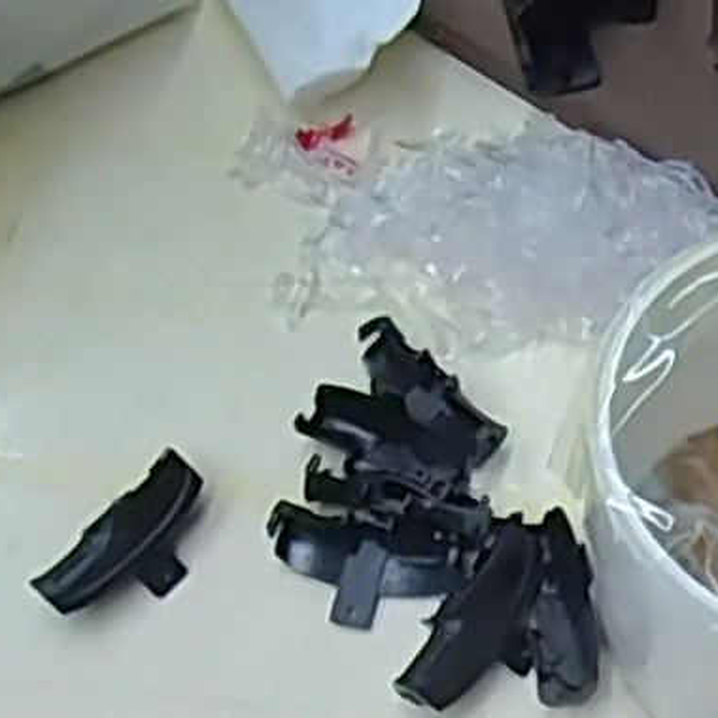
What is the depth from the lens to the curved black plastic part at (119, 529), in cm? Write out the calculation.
Opposite edges: (58, 612), (199, 474)
Actual span parallel to the image plane ≈ 4.3 cm
Apparent span = √((199 − 58)² + (612 − 474)²) = 197 px
Focal length ≈ 1270 px
Distance from the camera = focal length × actual span ÷ apparent span = 1270 × 4.3 ÷ 197 = 27.7 cm
